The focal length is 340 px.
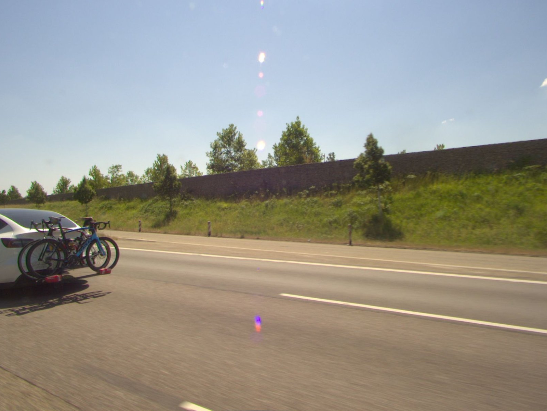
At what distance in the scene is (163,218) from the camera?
1382 inches

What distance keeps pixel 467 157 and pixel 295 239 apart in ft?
41.8

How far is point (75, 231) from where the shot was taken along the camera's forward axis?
5.45m

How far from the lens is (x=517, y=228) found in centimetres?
1695

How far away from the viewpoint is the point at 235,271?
350 inches

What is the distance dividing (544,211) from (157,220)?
31.5m

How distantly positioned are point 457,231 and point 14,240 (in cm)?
1921

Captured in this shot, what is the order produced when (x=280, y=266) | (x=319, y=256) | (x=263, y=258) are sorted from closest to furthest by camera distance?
(x=280, y=266)
(x=263, y=258)
(x=319, y=256)

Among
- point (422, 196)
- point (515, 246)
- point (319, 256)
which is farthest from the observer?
point (422, 196)

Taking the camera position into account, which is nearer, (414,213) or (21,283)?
(21,283)

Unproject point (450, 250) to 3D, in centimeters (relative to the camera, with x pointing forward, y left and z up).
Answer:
(1473, -753, -187)

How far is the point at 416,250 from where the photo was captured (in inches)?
598

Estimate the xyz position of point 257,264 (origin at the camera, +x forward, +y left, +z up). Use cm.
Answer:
(1023, 50, -173)

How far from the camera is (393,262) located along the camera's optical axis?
1081 cm

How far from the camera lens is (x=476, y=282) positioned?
768 centimetres

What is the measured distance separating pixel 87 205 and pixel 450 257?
159ft

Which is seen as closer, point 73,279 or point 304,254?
point 73,279

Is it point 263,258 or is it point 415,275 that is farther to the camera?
point 263,258

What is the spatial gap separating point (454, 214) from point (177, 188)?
26.3 metres

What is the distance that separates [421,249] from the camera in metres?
15.3

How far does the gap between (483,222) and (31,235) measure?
20116 mm

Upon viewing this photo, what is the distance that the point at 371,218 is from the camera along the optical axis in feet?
71.3

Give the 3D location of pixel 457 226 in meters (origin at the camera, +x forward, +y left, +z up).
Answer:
(18.85, -10.00, -1.10)
